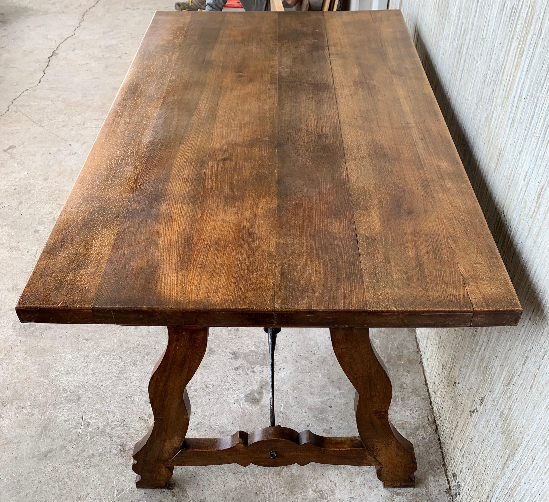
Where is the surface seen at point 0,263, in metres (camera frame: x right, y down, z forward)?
(-1.11, 0.05, 2.12)

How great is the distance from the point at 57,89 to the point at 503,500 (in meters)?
3.27

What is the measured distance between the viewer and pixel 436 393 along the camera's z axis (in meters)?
1.57

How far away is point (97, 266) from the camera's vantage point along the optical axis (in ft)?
3.17

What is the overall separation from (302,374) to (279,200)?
0.79 metres

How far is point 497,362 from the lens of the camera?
112 cm

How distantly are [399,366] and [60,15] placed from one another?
417 cm

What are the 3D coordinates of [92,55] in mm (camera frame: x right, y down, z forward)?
(-1286, -1383, 3709)

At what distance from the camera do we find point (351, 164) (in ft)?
3.99

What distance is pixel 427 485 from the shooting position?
1.40 m

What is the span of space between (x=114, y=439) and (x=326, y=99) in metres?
1.15

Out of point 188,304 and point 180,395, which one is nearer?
point 188,304

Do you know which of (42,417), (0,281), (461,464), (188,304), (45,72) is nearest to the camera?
(188,304)

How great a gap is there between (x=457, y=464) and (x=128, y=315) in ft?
3.19

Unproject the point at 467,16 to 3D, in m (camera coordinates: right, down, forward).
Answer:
(0.50, -0.61, 1.36)

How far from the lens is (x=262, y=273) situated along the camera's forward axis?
3.10ft

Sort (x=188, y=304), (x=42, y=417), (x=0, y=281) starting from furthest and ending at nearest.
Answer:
(x=0, y=281) > (x=42, y=417) > (x=188, y=304)

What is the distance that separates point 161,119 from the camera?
140cm

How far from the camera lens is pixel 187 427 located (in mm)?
1343

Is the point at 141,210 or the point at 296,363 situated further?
the point at 296,363

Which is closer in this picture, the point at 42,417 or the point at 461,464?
the point at 461,464

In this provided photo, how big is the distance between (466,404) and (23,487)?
3.91ft

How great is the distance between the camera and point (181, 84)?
155cm
